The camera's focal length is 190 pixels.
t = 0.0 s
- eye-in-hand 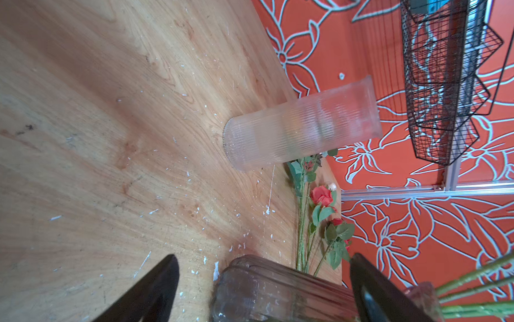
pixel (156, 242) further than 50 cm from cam No.
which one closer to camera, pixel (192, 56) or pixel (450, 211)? Pixel (192, 56).
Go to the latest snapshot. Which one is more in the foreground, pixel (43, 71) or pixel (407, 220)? Pixel (43, 71).
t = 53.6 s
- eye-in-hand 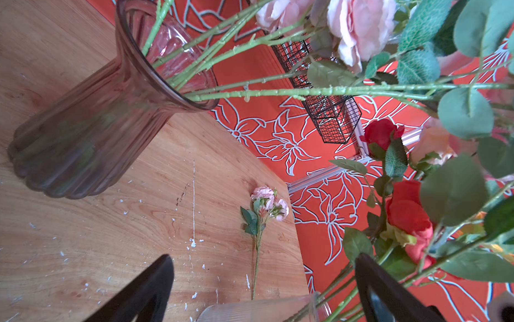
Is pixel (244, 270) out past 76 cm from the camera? No.
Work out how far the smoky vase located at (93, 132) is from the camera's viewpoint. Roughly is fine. 18 cm.
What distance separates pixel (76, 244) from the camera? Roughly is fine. 23 cm.
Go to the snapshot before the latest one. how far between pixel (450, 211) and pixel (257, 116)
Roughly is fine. 87 cm.
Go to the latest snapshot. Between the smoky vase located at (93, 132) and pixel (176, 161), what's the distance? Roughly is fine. 23 cm.
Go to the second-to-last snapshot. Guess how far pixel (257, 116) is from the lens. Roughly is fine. 26 cm.
